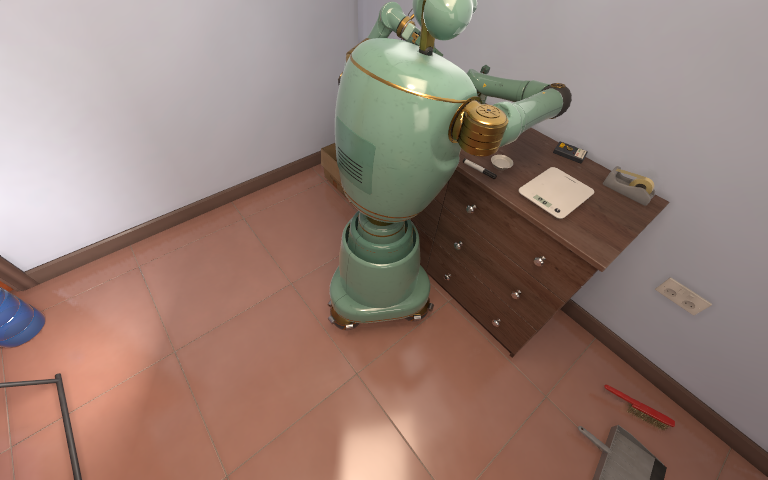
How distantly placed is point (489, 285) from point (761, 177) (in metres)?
0.863

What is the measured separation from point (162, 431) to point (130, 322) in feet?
1.900

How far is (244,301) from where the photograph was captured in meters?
1.691

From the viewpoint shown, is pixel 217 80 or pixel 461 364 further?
pixel 217 80

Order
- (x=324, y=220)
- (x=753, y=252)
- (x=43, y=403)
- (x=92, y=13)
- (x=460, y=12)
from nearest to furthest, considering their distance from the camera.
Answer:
1. (x=460, y=12)
2. (x=753, y=252)
3. (x=92, y=13)
4. (x=43, y=403)
5. (x=324, y=220)

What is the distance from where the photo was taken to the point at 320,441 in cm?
131.3

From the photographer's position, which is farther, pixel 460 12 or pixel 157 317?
pixel 157 317

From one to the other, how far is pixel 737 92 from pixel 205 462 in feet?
6.896

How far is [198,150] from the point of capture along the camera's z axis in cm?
181.1

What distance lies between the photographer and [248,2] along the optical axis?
153.1 centimetres

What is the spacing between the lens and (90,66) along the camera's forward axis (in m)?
1.324

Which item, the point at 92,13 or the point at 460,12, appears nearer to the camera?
the point at 460,12

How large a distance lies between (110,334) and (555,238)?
1.964 metres

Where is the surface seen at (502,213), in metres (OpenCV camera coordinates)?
(0.416, -0.093, 1.146)

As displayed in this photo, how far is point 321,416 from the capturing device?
1.370 meters

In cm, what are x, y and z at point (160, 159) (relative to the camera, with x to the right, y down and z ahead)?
(-117.5, -42.3, 171.5)

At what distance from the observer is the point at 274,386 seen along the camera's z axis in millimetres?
1436

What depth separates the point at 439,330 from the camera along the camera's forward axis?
5.364 feet

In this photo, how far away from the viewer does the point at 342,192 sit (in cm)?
221.5

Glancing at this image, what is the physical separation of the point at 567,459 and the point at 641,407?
0.403m

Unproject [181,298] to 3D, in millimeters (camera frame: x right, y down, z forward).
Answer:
(-1047, 302, 1687)

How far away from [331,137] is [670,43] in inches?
73.60

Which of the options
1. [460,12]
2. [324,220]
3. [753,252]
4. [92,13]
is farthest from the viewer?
[324,220]
